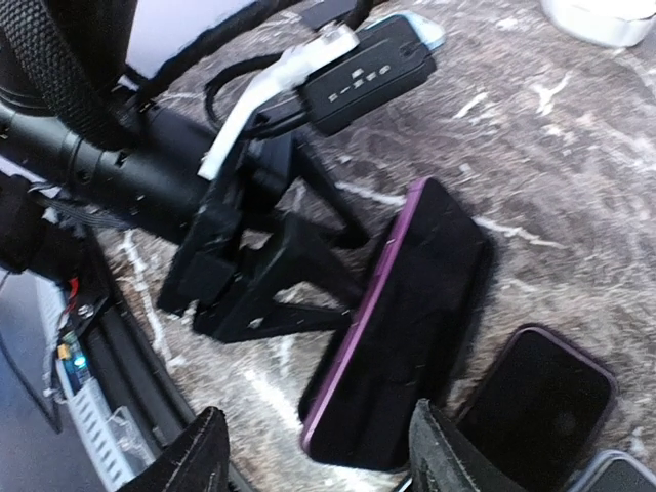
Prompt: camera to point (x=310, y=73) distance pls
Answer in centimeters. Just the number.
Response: 11.0

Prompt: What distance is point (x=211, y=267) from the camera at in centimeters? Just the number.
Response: 12.2

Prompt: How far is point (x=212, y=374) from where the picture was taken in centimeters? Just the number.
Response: 23.2

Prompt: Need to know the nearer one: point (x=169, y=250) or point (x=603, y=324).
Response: point (x=603, y=324)

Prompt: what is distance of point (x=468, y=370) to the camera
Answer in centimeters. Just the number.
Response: 17.7

